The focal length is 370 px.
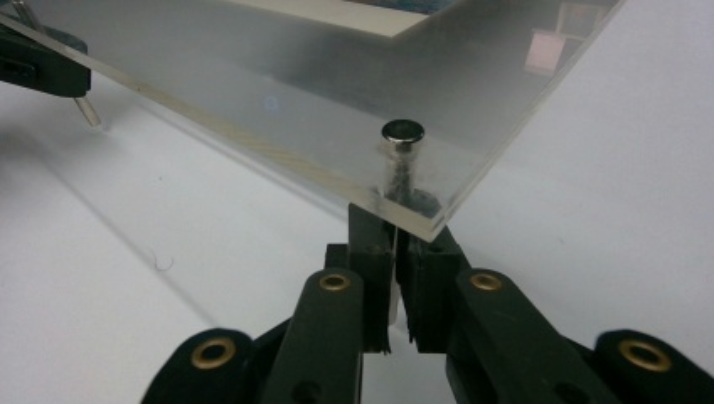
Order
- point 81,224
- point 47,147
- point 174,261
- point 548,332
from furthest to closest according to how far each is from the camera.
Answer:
point 47,147 → point 81,224 → point 174,261 → point 548,332

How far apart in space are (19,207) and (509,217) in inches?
9.59

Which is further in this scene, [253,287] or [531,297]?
[253,287]

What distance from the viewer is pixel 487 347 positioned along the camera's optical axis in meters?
0.056

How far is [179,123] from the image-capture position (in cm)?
21.6

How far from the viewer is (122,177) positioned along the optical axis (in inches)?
7.64

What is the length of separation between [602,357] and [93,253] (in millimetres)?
192

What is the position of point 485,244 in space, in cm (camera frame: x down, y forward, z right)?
(1.6, 13.5, 4.8)

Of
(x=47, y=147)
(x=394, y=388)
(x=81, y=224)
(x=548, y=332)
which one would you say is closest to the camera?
(x=548, y=332)

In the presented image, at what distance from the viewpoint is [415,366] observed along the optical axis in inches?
4.49

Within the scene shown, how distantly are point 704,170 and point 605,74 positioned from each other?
65 millimetres

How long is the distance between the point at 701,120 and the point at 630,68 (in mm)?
42

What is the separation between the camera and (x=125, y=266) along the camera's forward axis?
157 mm

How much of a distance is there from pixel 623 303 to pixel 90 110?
0.274 meters

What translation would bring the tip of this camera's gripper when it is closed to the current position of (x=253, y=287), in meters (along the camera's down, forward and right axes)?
(0.026, 0.029, -0.049)

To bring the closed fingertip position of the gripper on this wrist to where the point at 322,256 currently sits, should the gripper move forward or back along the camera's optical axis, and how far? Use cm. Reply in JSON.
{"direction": "forward", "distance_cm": 3.1}

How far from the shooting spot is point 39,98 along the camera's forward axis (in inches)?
10.43

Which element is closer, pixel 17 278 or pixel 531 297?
pixel 531 297

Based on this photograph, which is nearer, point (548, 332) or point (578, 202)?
point (548, 332)

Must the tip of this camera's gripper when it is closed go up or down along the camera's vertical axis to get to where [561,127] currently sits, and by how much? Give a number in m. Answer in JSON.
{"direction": "up", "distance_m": 0.040}

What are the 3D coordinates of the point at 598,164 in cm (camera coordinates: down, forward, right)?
(-1.5, 14.7, 9.8)

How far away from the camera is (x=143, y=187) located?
0.186 metres

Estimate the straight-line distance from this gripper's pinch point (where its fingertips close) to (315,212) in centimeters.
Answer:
5.2

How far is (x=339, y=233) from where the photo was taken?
14.9cm

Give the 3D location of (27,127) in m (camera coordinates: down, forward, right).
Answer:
(-0.050, 0.243, -0.220)

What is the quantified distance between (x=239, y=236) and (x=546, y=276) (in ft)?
0.392

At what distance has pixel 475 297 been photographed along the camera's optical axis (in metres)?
0.066
